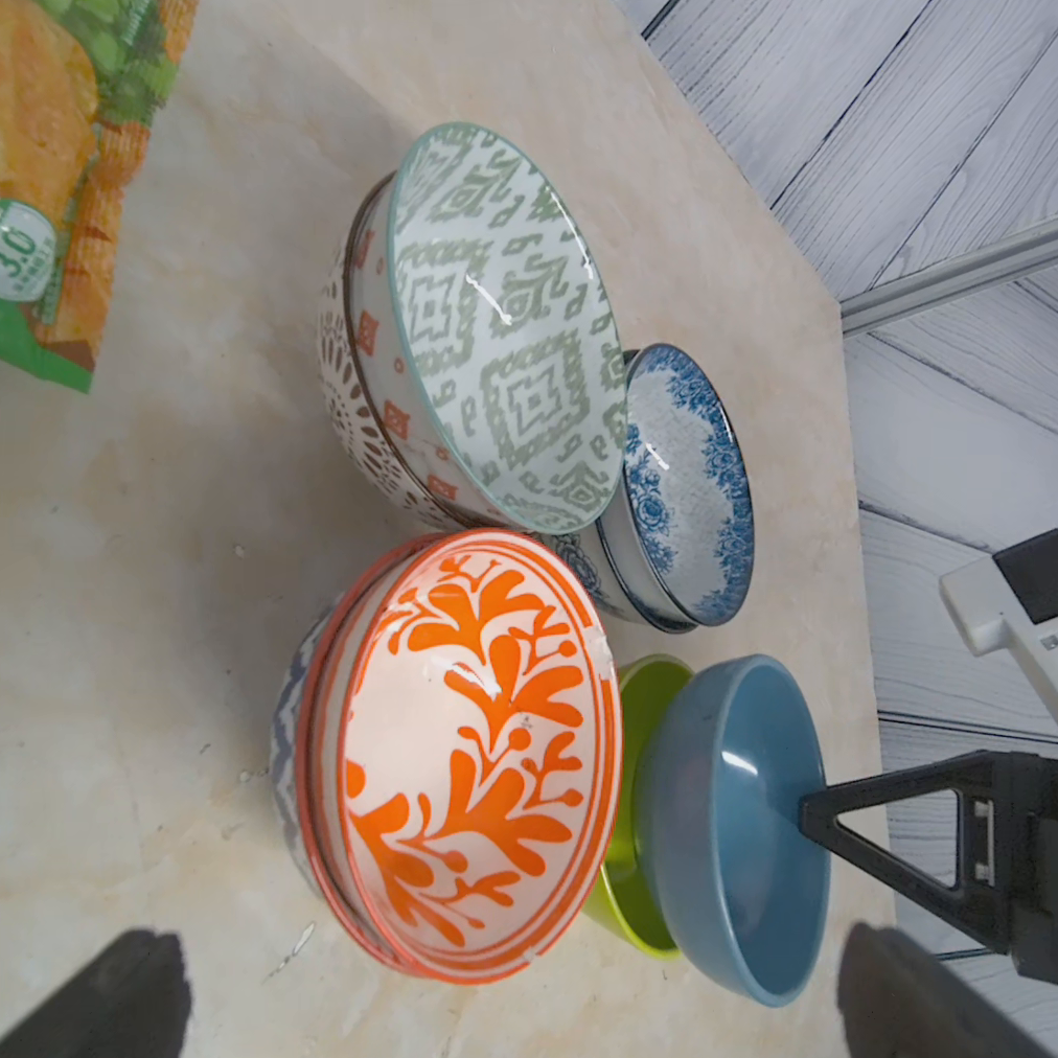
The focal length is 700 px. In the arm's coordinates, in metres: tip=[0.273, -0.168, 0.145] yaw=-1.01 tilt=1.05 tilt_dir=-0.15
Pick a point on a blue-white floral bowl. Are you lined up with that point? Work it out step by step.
Blue-white floral bowl: at (685, 458)
Going straight down, the gripper lands at: (96, 847)
Offset right in the image ≈ 0.226 m
Offset up in the image ≈ 0.147 m
Image right, in the arm's axes = (cos(yaw), sin(yaw)) = (cos(-1.01), sin(-1.01)) = (0.532, -0.847)
Image up, in the arm's axes = (-sin(yaw), cos(yaw)) = (0.847, 0.532)
Move = offset right × image right + offset up × image up = 0.226 × (0.532, -0.847) + 0.147 × (0.847, 0.532) = (0.245, -0.113) m
Target = tip + move = (0.273, -0.168) + (0.245, -0.113) = (0.518, -0.281) m
Distance to move = √(0.245² + (-0.113)²) = 0.270 m
Lined up (within 0.02 m)? 0.270 ≥ 0.02, so no
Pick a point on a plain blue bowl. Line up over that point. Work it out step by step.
Plain blue bowl: at (761, 767)
Going straight down, the gripper lands at: (96, 847)
Offset right in the image ≈ 0.233 m
Offset up in the image ≈ 0.014 m
Image right, in the arm's axes = (cos(yaw), sin(yaw)) = (cos(-1.01), sin(-1.01)) = (0.532, -0.847)
Image up, in the arm's axes = (-sin(yaw), cos(yaw)) = (0.847, 0.532)
Move = offset right × image right + offset up × image up = 0.233 × (0.532, -0.847) + 0.014 × (0.847, 0.532) = (0.136, -0.190) m
Target = tip + move = (0.273, -0.168) + (0.136, -0.190) = (0.409, -0.358) m
Distance to move = √(0.136² + (-0.190)²) = 0.234 m
Lined up to begin with (within 0.02 m)? 0.234 ≥ 0.02, so no
